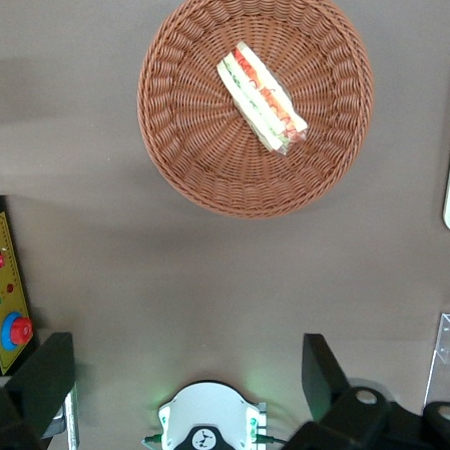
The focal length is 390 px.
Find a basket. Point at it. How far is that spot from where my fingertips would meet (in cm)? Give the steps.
Where the fingertips would meet: at (191, 339), depth ≈ 16.3 cm
Basket: at (198, 160), depth ≈ 55.5 cm
Ahead = object depth - fingertip depth = 55.5 - 16.3 = 39.2 cm
Right of the fingertips ≈ -1.8 cm
Down from the fingertips ≈ -12.9 cm
Straight-line distance = sqrt(ahead^2 + right^2 + down^2) = sqrt(39.2^2 + (-1.8)^2 + (-12.9)^2) = 41.3 cm
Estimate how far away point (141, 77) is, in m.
0.476
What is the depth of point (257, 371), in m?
0.703
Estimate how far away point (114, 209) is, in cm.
60.0
